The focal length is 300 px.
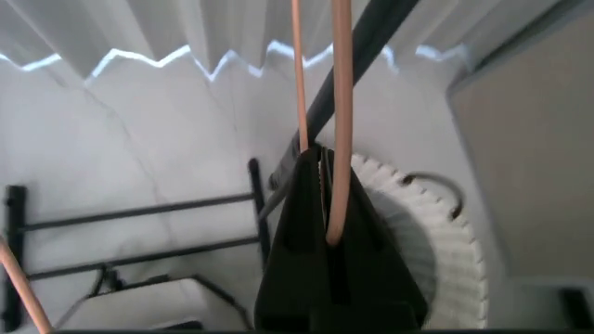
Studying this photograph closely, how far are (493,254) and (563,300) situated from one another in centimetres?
34.6

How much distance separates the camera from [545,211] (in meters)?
0.990

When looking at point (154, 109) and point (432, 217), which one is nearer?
point (432, 217)

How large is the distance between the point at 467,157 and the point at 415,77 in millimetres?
401

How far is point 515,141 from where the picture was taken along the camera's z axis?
105.9 cm

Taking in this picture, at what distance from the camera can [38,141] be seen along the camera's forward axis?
93.5 cm

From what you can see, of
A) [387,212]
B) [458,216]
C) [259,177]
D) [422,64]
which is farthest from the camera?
[422,64]

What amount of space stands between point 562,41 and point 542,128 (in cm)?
26.9

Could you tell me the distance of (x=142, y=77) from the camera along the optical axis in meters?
1.042

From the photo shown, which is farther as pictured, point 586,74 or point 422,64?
point 422,64

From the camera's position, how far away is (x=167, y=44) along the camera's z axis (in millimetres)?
1012

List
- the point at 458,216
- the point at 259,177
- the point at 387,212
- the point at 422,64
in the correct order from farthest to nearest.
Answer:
the point at 422,64, the point at 259,177, the point at 387,212, the point at 458,216

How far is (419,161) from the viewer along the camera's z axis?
3.930 ft

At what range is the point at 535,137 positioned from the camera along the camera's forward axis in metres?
0.997

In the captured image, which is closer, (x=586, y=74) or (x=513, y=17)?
(x=586, y=74)

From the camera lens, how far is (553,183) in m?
0.957

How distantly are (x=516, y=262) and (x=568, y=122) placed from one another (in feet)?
1.753

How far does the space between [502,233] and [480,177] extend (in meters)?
0.228

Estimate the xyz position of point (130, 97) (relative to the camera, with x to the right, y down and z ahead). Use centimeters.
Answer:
(-56.4, -24.0, 102.1)

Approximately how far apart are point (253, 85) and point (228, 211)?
18.60 inches

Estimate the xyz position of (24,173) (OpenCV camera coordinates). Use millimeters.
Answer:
(-830, 19, 908)

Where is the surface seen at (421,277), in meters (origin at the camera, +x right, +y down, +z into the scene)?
(0.345, 0.299, 0.806)

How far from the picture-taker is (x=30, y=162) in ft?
3.008
